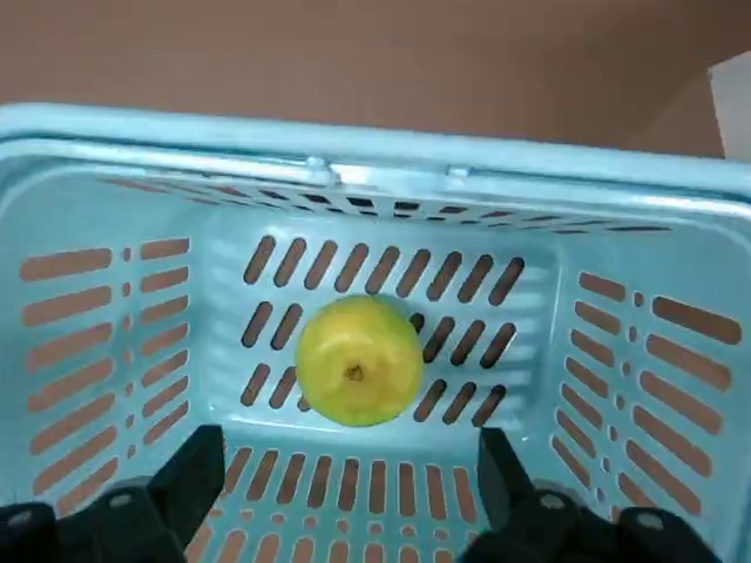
tool tip to the green apple, distance please
(Unit: millimetres) Digits only. 111
With respect to the gripper, is the basket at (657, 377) located on the left or on the right? right
Please estimate how far the basket lies ahead of the gripper tips along its pointing axis. (Unit: millimetres) Digits only. 67
